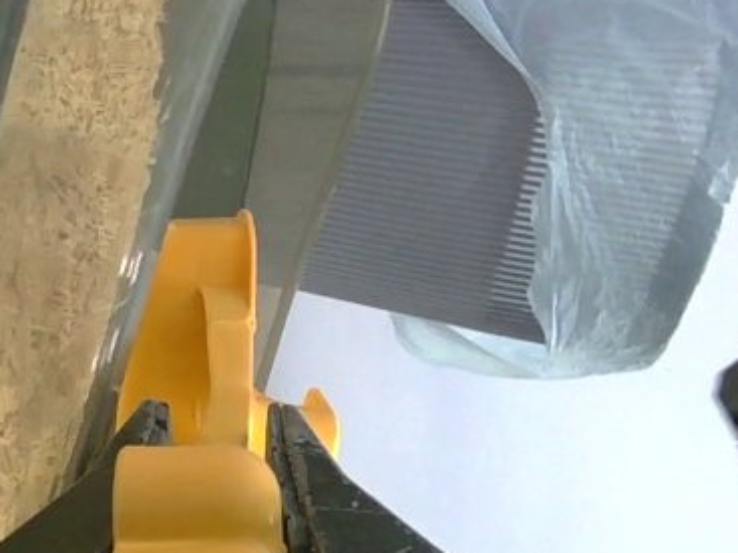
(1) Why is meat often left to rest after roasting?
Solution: Resting helps the meat keep its juices when it is sliced.
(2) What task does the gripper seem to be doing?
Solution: Holding or moving a plastic item
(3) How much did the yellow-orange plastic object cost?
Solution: Can't tell from the photo
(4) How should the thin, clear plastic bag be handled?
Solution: Gently, so it doesn't tear
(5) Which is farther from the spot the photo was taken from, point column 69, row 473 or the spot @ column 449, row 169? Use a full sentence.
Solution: Of the pair point column 69, row 473 and the spot @ column 449, row 169, the one farther out is the spot @ column 449, row 169.
